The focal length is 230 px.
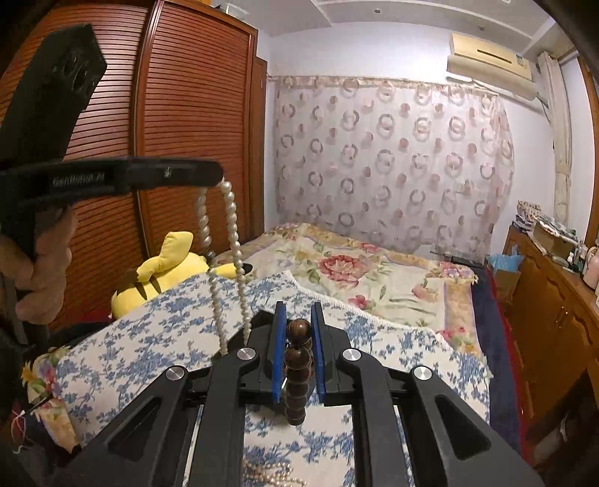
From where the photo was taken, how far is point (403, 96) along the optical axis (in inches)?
58.59

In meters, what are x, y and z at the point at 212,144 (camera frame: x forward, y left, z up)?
(1.035, 0.442, 0.555)

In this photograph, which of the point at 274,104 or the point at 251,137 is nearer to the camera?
the point at 251,137

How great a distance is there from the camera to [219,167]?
5.43 inches

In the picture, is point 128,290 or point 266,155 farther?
point 266,155

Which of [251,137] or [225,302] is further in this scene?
[251,137]

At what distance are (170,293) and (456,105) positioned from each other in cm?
225.4

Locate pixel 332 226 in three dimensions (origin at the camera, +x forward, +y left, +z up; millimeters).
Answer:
(2250, -336, 260)

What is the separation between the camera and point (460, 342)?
0.650 metres

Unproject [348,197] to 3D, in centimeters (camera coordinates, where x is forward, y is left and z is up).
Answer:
(207.6, -46.4, 51.1)

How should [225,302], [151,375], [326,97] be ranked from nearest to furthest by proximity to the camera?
[151,375] < [225,302] < [326,97]

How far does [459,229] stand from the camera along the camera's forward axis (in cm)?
166.4

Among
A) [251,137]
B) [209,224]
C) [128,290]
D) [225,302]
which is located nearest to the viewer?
[225,302]

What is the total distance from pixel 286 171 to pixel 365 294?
1.676 m

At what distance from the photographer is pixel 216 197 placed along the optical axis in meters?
1.174

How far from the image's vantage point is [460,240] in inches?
66.43

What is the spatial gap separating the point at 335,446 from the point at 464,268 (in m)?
1.367

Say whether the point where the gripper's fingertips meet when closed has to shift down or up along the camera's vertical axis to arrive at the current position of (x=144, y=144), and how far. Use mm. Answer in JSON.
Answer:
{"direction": "up", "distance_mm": 470}

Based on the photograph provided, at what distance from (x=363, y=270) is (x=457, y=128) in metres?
1.511

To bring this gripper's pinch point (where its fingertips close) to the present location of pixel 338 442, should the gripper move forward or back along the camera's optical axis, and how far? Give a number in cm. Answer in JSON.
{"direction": "forward", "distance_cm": 7.9}

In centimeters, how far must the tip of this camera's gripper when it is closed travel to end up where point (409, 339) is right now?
33.5

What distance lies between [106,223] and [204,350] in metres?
0.729

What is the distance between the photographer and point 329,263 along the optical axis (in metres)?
1.238

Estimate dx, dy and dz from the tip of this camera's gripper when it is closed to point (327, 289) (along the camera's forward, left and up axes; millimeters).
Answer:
(875, -128, -122)

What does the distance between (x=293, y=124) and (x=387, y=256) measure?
158.2 centimetres

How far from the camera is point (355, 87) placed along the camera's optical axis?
1.635 m

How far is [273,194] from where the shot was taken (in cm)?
241.2
